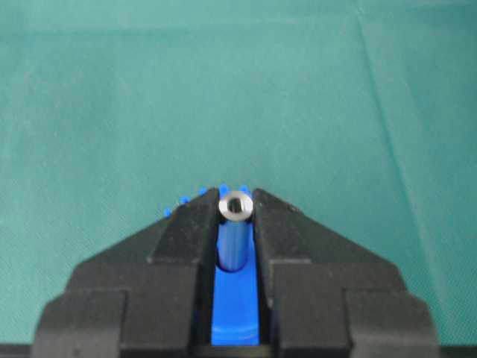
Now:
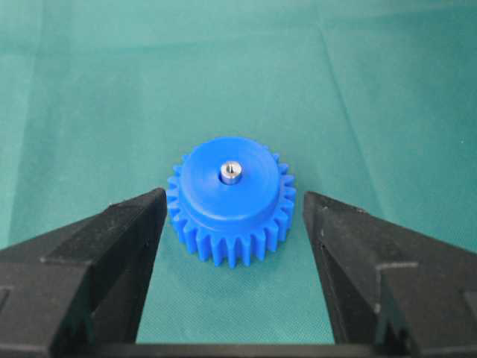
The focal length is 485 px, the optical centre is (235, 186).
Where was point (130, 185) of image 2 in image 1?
[93, 235]
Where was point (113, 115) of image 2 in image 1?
[76, 129]
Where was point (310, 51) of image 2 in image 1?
[343, 50]
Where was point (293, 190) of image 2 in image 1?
hidden
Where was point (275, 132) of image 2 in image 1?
[293, 166]
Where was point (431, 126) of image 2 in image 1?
out of view
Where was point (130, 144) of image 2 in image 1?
[96, 173]
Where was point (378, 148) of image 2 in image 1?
[431, 196]
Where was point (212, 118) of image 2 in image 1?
[210, 140]
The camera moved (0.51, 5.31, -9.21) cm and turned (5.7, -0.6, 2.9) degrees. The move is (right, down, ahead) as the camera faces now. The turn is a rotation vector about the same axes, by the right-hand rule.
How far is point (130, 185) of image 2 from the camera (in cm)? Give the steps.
Same point in image 1: (93, 235)
Lens distortion: small
Corrected for the turn = (93, 235) rotated by (-5.7, 0.6, -2.9) degrees = (100, 291)
Disparity in y = 291 - 185 = 106 px
Pixels from centre = 291 - 186 = 105 px
Depth = (focal length * move down - pixels from centre * move ahead) / disparity = (485 * 5.31 - 105 * (-9.21)) / 106 = (2575.35 - (-967.05)) / 106 = 3542.4 / 106 = 33.4 cm
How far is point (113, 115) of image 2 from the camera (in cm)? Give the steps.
Same point in image 1: (76, 129)
Lens distortion: small
Corrected for the turn = (76, 129) rotated by (-5.7, 0.6, -2.9) degrees = (81, 185)
Disparity in y = 185 - 115 = 70 px
Pixels from centre = 185 - 186 = -1 px
Depth = (focal length * move down - pixels from centre * move ahead) / disparity = (485 * 5.31 - (-1) * (-9.21)) / 70 = (2575.35 - 9.21) / 70 = 2566.14 / 70 = 36.7 cm
